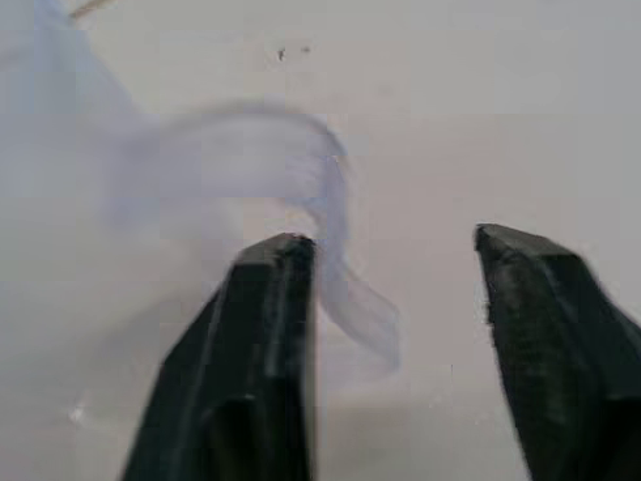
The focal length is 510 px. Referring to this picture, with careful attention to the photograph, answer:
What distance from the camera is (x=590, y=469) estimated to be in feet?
0.196

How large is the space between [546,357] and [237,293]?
0.136ft

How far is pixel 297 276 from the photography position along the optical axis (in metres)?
0.075

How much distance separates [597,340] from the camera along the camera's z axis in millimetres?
60

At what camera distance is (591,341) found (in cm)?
6.0

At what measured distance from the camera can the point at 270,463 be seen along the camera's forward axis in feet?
0.196

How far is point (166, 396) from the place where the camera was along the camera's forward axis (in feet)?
0.196

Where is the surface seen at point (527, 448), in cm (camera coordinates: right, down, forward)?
(3.0, 3.0, 7.2)

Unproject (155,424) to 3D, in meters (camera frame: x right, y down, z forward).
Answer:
(-0.019, 0.021, 0.057)

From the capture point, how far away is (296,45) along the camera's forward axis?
0.224m

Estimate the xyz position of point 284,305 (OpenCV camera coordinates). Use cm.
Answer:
(-0.5, 0.9, 6.8)

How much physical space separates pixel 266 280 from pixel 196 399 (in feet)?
0.062

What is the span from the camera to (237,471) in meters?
0.059

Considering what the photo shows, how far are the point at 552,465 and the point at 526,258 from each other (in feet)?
0.092

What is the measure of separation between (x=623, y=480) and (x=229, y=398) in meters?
0.047

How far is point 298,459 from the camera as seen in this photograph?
0.207 ft
